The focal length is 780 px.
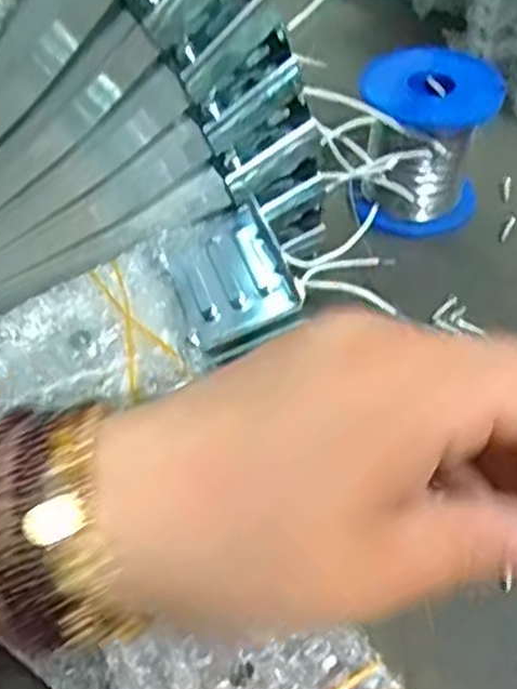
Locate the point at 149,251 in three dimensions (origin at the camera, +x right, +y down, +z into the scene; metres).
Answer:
(-0.042, -0.036, 0.305)

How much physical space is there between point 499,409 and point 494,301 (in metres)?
0.204

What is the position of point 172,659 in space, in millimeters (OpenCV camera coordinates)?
(-25, 93, 225)

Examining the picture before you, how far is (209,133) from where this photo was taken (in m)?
0.304

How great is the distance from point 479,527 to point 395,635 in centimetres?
8.0

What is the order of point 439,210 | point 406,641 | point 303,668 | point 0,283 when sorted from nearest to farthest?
point 303,668 < point 406,641 < point 0,283 < point 439,210

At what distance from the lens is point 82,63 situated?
272 mm

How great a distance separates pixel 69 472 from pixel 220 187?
0.176m

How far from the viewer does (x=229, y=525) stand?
0.517 feet

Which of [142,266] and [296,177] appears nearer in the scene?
[142,266]

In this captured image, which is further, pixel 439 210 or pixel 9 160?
pixel 439 210

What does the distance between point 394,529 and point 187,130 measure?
187 mm

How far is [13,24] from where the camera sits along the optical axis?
0.260 metres

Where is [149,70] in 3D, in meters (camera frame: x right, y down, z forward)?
(-0.038, -0.096, 0.282)

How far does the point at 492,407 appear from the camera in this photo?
0.164m

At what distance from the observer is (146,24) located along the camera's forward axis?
0.266m

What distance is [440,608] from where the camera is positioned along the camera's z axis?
25.7 centimetres

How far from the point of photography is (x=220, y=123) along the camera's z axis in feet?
1.000

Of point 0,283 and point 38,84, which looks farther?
point 0,283

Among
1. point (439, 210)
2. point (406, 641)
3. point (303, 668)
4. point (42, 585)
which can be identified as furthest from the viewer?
point (439, 210)

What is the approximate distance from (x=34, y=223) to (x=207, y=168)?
0.070 metres

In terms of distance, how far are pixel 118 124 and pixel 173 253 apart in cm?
5.0

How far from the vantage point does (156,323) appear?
0.282m
